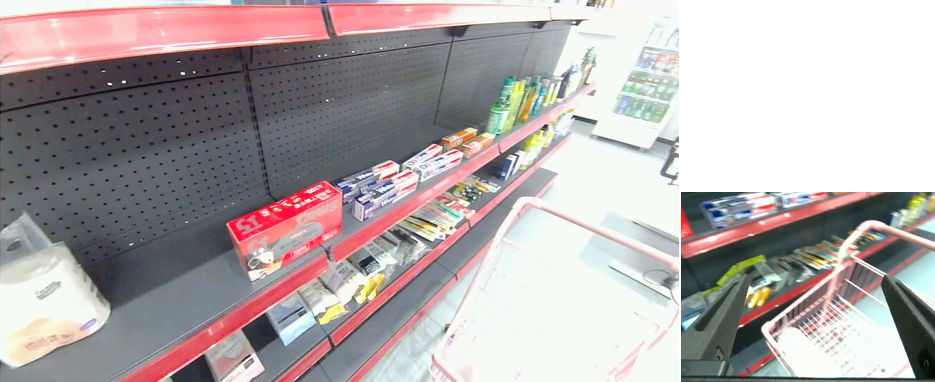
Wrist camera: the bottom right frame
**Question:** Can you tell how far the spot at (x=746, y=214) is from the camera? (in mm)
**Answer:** 602 millimeters.

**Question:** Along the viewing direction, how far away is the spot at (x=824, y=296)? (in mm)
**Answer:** 760 millimeters.

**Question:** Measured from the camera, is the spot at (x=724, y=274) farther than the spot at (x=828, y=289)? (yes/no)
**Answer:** Yes.

